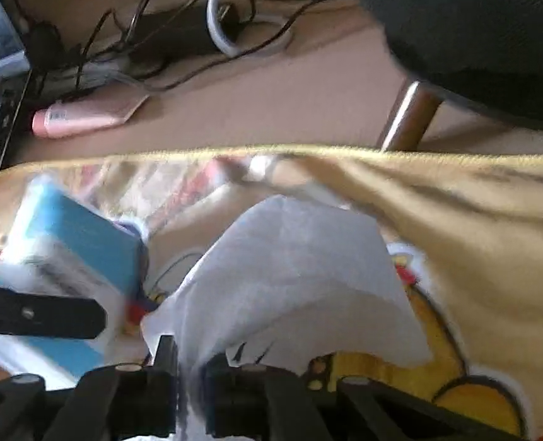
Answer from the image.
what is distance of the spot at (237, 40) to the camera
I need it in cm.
42.2 centimetres.
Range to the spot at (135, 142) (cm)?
36.0 centimetres.
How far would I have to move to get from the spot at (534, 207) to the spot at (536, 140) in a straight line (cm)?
4.7 centimetres.
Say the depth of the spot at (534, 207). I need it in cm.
19.7 centimetres.
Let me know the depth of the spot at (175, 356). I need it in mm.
109 millimetres.
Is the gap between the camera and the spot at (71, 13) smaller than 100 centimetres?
Yes.
